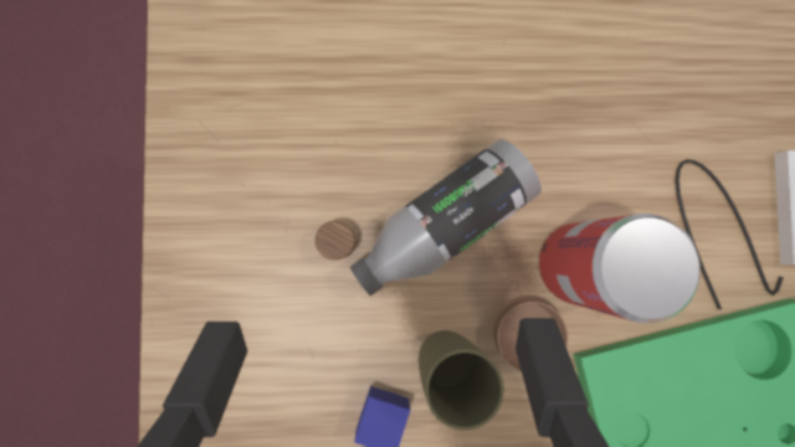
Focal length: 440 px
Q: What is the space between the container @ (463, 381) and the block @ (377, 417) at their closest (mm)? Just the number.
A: 21
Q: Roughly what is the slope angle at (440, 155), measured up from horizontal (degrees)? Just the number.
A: 0
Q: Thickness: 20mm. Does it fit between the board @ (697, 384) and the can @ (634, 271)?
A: Yes
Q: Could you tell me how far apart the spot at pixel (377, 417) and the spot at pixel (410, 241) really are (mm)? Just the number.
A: 147
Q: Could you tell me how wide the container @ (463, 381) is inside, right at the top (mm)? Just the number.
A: 50
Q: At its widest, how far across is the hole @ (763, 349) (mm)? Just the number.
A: 52
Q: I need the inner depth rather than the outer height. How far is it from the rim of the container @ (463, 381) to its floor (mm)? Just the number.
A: 84
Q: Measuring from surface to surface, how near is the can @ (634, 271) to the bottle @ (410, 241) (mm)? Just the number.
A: 37
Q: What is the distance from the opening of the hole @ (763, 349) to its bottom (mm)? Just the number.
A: 14
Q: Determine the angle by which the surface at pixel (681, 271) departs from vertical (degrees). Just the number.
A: 90
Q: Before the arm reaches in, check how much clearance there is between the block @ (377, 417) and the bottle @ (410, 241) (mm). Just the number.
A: 81
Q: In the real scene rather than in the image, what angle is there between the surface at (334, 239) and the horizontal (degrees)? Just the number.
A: 0
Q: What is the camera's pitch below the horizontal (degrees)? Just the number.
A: 86
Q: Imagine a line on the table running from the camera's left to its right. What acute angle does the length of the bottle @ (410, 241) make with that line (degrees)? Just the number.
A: 36
